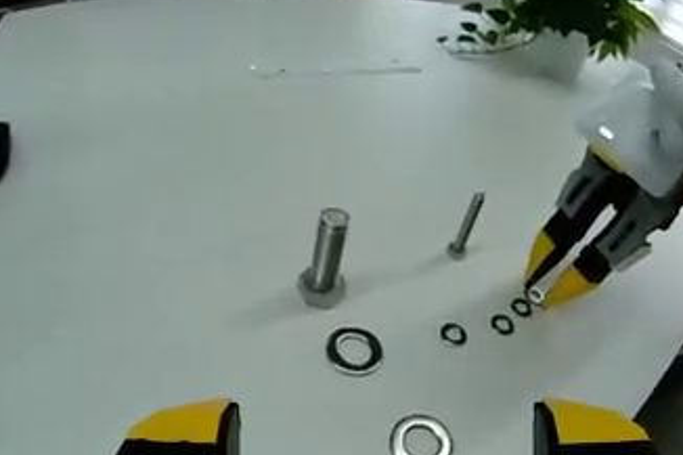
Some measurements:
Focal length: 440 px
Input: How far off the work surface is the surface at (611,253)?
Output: 75mm
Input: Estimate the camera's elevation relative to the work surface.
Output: 233mm
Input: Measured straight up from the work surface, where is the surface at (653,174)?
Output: 150mm
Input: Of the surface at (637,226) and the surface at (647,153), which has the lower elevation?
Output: the surface at (637,226)
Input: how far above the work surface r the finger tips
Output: 120mm
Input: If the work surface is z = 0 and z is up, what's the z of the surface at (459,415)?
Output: 0mm
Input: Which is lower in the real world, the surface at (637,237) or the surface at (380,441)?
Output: the surface at (380,441)
